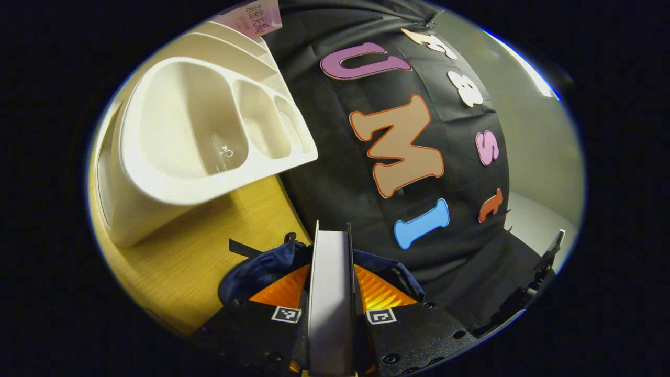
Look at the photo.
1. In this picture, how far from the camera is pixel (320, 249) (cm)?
14cm
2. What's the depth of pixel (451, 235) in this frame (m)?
0.62m
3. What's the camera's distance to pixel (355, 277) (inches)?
4in
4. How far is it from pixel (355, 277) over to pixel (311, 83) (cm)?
64cm
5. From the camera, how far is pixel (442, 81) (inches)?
17in
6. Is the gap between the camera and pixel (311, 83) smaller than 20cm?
no
